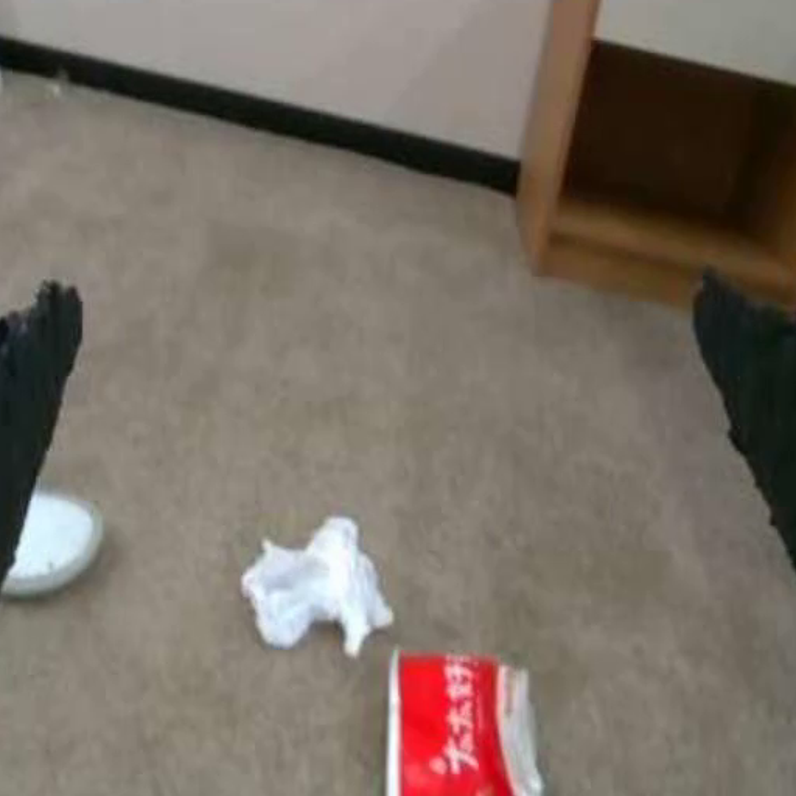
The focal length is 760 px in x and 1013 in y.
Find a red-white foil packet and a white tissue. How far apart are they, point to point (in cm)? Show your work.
Red-white foil packet: pixel (462, 728), depth ≈ 49.4 cm
White tissue: pixel (327, 580), depth ≈ 57.9 cm
Offset across the image ≈ 10.2 cm
Depth offset = 57.9 − 49.4 = 8.5 cm
Total distance = √(offset across the image² + depth offset²) = √(10.2² + 8.5²) = 13.3 cm
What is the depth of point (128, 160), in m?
1.258
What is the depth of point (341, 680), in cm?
54.2
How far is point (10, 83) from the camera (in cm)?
146.8
